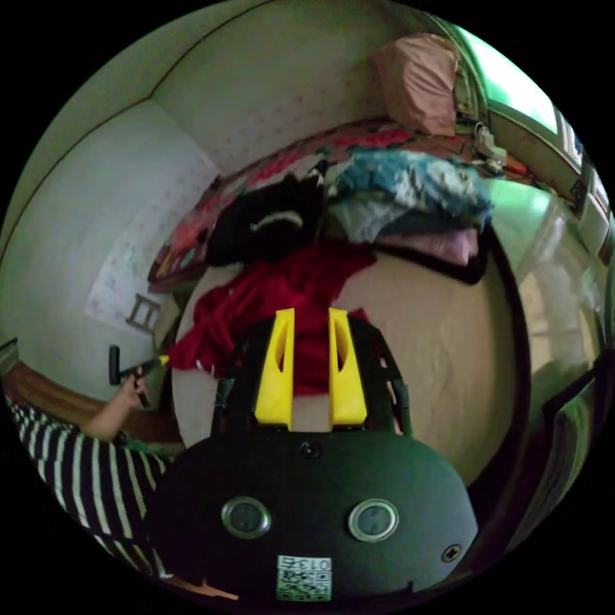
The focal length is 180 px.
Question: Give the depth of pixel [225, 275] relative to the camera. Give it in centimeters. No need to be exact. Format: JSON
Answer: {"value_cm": 60}

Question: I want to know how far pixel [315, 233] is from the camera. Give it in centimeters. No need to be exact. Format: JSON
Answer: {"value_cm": 42}

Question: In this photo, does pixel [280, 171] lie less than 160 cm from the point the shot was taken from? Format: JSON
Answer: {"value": true}

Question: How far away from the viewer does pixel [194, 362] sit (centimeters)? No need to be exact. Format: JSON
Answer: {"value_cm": 45}

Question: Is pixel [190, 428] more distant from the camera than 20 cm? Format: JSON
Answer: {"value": true}

